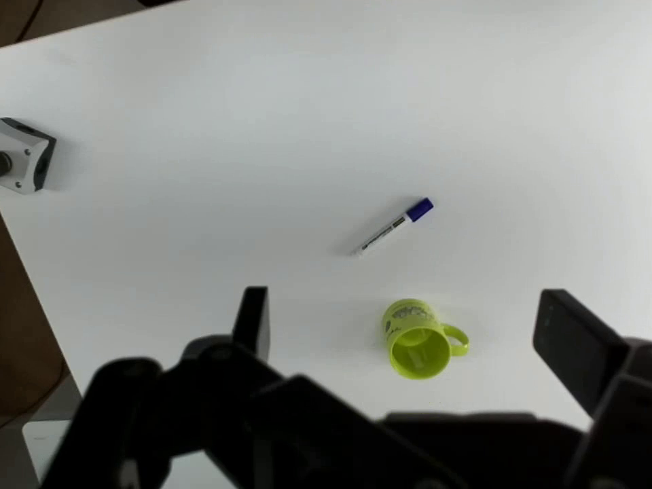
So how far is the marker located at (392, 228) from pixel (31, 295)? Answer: ~142.4 centimetres
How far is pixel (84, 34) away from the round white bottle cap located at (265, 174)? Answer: Not in the image
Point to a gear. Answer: No gear in view
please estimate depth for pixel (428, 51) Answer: ~66.3 centimetres
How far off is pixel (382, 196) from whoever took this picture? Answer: ~72.3 centimetres
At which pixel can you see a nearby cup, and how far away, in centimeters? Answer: (416, 336), 74.2 centimetres
